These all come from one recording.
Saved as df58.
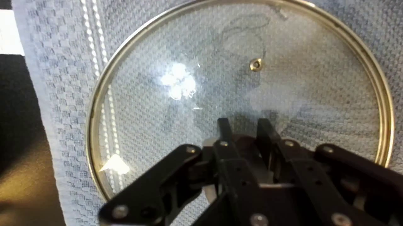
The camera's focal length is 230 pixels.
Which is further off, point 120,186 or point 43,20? point 120,186
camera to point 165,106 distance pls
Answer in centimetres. 20.5
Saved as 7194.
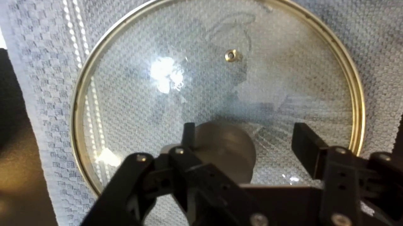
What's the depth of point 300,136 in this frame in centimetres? 15.3
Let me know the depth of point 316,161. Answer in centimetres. 13.0
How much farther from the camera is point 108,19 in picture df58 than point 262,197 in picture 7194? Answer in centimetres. 9.5
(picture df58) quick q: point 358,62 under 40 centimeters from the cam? yes
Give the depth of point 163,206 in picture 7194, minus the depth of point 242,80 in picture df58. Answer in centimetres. 5.5
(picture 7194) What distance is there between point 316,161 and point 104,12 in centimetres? 19.2
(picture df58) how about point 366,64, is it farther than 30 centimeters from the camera no
